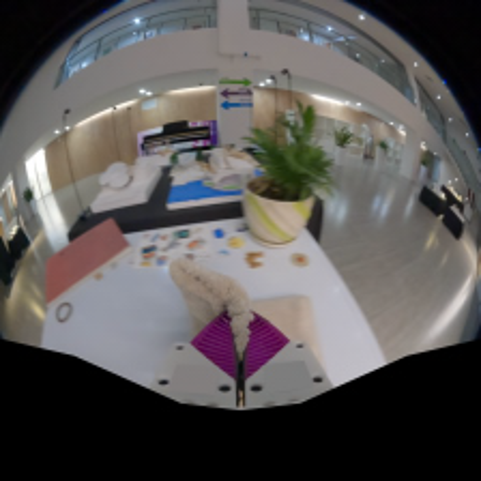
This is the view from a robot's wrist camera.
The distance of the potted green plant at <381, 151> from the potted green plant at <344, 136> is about 1856 millimeters.
